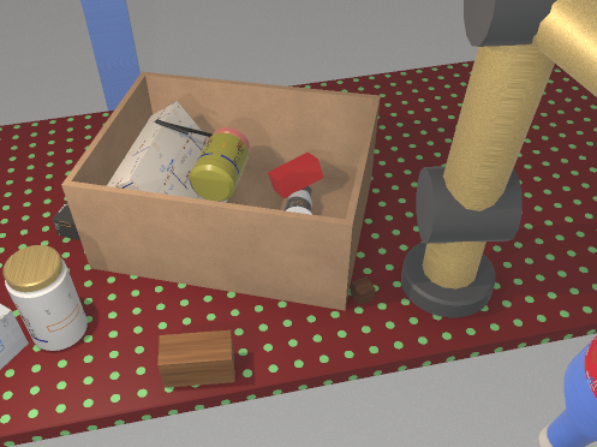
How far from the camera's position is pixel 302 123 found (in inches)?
41.92

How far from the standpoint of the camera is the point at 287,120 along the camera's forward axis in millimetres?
1067

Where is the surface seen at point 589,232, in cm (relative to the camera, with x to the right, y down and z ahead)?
(46.1, 1.5, 103.4)

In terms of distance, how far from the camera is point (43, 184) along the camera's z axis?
112.1 cm

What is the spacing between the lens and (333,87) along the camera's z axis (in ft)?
4.419

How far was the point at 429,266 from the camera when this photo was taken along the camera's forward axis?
0.902 meters

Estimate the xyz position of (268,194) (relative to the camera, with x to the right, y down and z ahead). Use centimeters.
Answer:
(-5.2, -5.1, 109.7)

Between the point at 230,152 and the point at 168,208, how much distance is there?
0.526ft

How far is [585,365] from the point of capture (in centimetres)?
43.4

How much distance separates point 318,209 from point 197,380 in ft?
1.239

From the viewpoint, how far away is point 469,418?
5.632 ft

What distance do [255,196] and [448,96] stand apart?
488 mm

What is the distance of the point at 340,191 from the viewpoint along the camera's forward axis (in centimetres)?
110.1

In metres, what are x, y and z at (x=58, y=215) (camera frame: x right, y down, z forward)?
(-0.386, -0.013, 1.005)

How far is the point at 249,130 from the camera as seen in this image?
109.7cm

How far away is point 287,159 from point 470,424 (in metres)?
0.995
